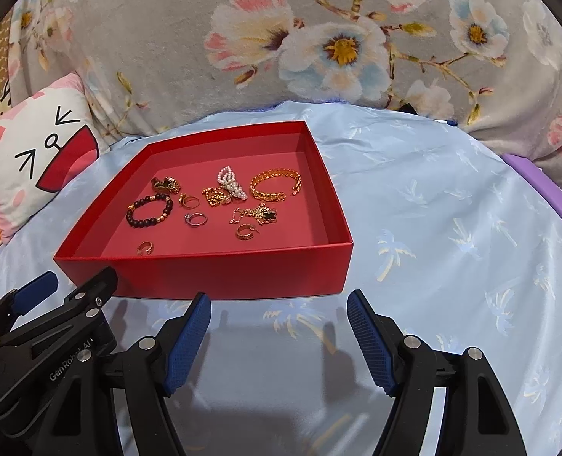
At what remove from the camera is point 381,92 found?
0.405 m

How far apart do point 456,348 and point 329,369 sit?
91 mm

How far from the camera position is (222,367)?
122 millimetres

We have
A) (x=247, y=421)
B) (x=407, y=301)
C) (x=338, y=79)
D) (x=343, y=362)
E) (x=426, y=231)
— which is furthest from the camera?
(x=338, y=79)

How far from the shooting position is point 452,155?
0.963 ft

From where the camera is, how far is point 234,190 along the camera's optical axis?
250 mm

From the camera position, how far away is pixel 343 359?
0.121 m

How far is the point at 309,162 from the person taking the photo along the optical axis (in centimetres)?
28.4

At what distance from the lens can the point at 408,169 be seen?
274 mm

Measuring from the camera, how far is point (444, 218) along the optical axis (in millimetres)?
208

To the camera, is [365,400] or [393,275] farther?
[393,275]

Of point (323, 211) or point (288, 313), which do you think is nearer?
point (288, 313)

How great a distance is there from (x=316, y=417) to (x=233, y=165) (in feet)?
0.993

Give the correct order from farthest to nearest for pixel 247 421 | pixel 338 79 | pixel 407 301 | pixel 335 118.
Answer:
pixel 338 79, pixel 335 118, pixel 407 301, pixel 247 421

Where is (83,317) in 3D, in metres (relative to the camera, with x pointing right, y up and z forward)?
(-0.087, -0.038, 0.071)

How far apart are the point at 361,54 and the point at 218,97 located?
30.9cm

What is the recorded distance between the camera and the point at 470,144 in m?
0.326

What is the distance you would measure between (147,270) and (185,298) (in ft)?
0.125

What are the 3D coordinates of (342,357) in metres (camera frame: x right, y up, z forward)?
(0.037, -0.077, 0.122)

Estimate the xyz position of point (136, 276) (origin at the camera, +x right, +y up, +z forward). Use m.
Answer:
(-0.101, -0.033, 0.140)

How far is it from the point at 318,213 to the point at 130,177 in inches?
9.67

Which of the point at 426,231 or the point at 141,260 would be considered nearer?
the point at 141,260

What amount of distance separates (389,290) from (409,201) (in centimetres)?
12.7
